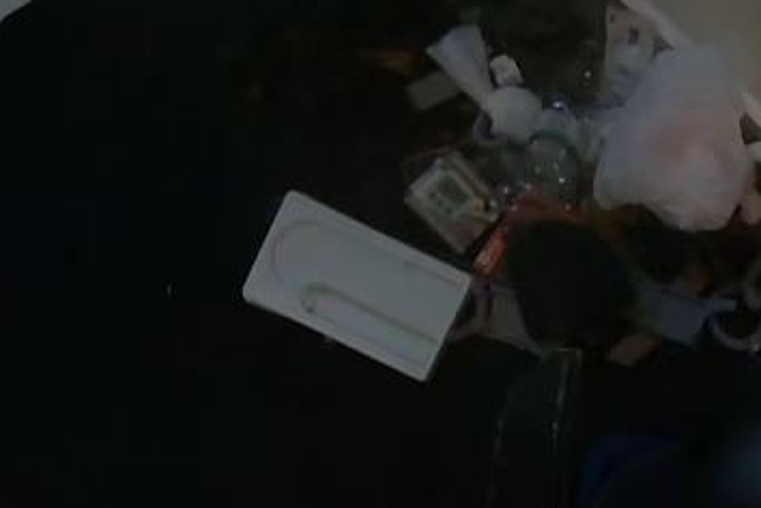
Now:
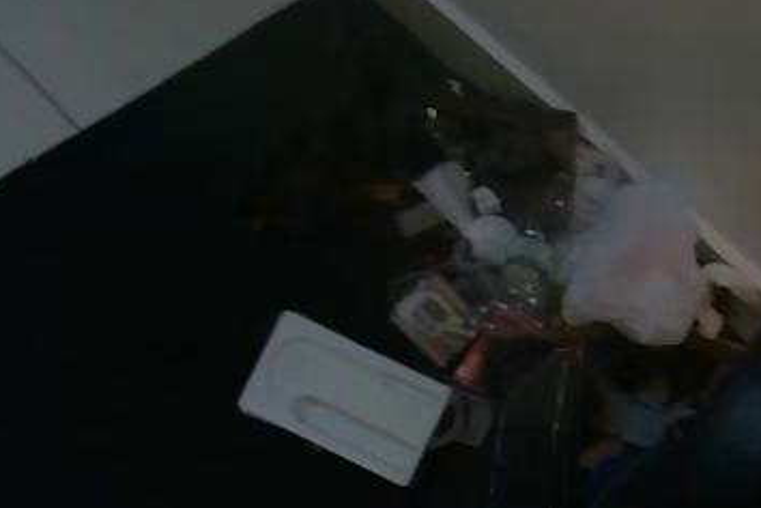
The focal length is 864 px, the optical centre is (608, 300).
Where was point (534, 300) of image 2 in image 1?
[561, 179]
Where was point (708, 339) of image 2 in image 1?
[750, 224]
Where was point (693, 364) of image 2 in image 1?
[733, 252]
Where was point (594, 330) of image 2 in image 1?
[627, 214]
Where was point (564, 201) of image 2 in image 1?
[592, 71]
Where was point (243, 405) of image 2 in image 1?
[247, 295]
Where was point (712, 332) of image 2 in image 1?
[754, 217]
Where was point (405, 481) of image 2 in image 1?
[422, 375]
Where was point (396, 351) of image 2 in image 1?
[411, 236]
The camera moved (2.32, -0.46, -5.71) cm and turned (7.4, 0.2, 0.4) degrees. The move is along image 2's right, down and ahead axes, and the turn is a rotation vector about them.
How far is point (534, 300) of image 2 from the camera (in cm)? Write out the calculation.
Same point in image 1: (561, 179)
Lens distortion: small
With the camera's turn undone = (561, 179) rotated by (-7.4, -0.2, -0.4) degrees = (558, 292)
Parallax in x = 558 - 534 = 24 px
Pixels from centre = 558 - 608 = -50 px
Depth = (focal length * move right - pixels from centre * move ahead) / parallax = (864 * 2.32 - (-50) * (-5.71)) / 24 = (2004.48 - 285.5) / 24 = 1718.98 / 24 = 71.6 cm
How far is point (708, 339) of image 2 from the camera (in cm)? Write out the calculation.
Same point in image 1: (750, 224)
Lens distortion: small
With the camera's turn undone = (750, 224) rotated by (-7.4, -0.2, -0.4) degrees = (746, 335)
Parallax in x = 746 - 708 = 38 px
Pixels from centre = 746 - 608 = 138 px
Depth = (focal length * move right - pixels from centre * move ahead) / parallax = (864 * 2.32 - 138 * (-5.71)) / 38 = (2004.48 - (-787.98)) / 38 = 2792.46 / 38 = 73.5 cm
